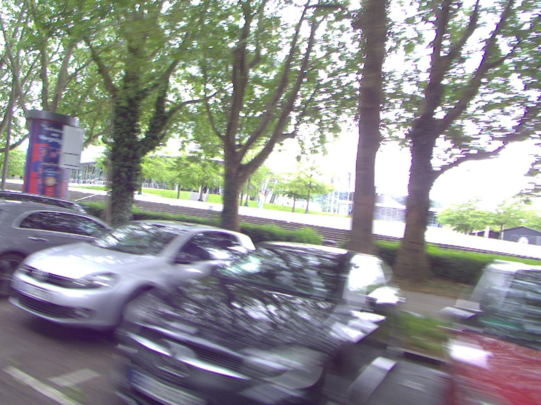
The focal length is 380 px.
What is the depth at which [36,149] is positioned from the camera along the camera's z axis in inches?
460

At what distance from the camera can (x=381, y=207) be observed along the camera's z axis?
677 cm

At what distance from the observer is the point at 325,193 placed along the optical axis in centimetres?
4711

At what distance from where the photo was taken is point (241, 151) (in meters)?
16.3

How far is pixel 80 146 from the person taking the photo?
36.7 feet

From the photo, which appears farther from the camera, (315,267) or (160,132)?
(160,132)

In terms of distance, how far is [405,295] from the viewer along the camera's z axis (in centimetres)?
1112

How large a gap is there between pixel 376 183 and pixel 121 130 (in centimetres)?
1565

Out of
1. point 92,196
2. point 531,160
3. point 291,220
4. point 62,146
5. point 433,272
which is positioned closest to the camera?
point 62,146

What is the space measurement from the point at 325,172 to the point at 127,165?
29.5 meters

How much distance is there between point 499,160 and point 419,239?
4.19m

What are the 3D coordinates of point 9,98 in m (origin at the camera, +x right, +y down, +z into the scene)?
(-20.68, -7.94, 29.20)

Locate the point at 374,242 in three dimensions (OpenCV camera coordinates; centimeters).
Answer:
(176, 67, 675)

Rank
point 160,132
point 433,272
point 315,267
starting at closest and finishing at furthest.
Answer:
point 315,267 < point 433,272 < point 160,132

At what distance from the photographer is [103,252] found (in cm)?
476

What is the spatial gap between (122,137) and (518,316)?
18.6m

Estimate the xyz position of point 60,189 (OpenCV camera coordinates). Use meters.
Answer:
(-6.45, -0.40, 11.34)

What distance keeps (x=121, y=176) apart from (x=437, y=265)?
48.7 feet

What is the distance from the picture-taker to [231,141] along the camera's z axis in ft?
53.1

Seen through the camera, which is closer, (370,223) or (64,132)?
(370,223)

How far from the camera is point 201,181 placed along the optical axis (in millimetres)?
49076

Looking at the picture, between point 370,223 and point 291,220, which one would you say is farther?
point 291,220

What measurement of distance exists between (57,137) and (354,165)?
9809 mm
